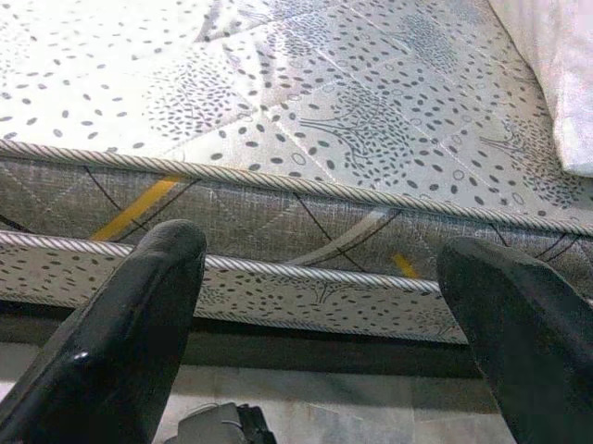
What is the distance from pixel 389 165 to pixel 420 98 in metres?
0.098

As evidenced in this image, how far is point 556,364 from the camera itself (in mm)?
61

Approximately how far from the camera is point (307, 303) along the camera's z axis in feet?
1.129

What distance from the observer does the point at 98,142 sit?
0.837 ft

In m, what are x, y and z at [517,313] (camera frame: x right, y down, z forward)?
(0.040, 0.017, 0.070)

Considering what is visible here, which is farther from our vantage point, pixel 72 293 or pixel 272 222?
pixel 72 293

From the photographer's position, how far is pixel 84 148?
251 millimetres

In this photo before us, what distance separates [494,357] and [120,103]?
0.950 ft

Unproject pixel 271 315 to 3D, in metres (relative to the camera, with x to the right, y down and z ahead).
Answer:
(-0.029, 0.094, 0.375)

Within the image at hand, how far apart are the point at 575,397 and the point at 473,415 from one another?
65.9cm

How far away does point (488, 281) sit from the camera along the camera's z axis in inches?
3.15

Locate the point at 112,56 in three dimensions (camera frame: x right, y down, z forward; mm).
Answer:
(-153, -135, 307)

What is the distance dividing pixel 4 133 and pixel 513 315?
0.996 ft

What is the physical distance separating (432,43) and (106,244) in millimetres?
378

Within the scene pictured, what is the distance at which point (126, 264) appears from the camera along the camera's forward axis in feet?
0.239

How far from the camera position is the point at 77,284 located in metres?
0.329

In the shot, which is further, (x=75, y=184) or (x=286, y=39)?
(x=286, y=39)

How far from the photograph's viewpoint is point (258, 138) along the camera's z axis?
27.8 cm

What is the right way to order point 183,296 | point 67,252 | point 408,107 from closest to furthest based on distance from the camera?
1. point 183,296
2. point 67,252
3. point 408,107

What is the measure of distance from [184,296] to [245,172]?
182 millimetres

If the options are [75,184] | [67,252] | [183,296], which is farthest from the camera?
[67,252]

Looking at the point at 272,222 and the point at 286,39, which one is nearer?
the point at 272,222

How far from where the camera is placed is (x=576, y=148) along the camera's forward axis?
26.5 centimetres
